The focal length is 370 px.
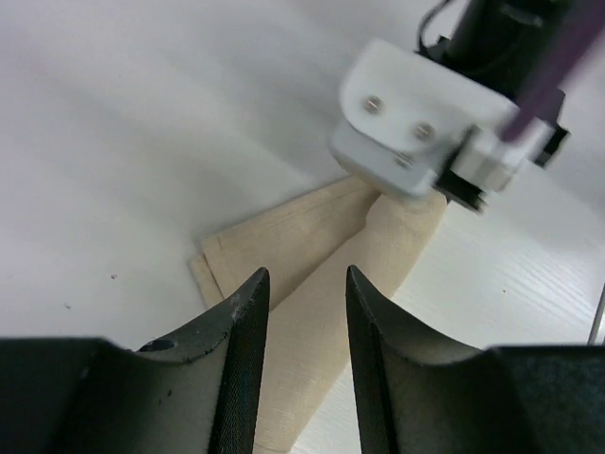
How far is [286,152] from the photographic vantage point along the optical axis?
0.902 ft

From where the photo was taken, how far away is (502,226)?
1.030 ft

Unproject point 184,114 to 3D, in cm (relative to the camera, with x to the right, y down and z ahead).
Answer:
(-8.2, -7.8, 26.0)

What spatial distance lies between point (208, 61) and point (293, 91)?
0.215ft

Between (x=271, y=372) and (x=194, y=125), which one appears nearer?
(x=271, y=372)

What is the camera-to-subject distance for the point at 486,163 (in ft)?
0.356

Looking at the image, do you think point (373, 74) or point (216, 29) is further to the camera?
point (216, 29)

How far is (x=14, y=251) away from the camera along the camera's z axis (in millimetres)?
218

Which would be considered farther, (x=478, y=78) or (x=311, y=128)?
(x=311, y=128)

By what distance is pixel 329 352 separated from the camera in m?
0.233

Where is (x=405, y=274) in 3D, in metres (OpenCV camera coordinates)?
(0.071, 0.033, 0.254)

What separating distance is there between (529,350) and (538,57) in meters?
0.171

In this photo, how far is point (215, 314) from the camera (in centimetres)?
9.8

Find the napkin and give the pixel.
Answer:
[303, 326]

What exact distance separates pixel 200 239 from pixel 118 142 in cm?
8.3

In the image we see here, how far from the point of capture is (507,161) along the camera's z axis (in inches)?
4.15

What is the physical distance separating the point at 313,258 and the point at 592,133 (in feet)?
1.060

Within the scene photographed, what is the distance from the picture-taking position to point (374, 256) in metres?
0.245
